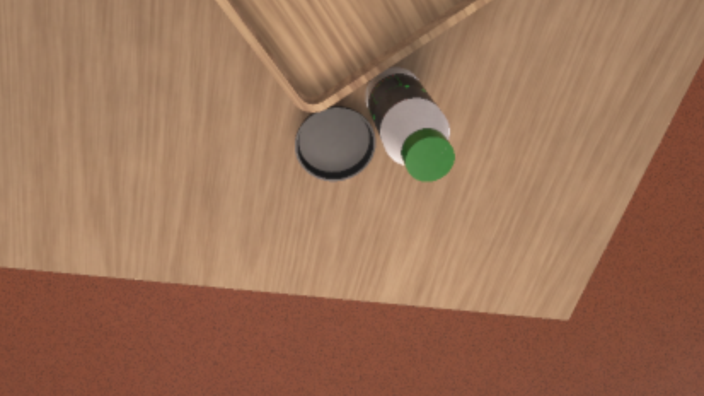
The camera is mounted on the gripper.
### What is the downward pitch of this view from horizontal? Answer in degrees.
58

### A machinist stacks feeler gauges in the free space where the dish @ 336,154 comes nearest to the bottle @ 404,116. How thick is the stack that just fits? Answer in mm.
5

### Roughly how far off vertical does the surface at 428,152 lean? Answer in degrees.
90

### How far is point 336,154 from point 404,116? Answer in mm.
108

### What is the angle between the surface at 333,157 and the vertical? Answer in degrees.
90

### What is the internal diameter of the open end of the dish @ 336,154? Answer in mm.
60

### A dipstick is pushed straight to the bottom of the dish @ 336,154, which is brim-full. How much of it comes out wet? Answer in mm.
9

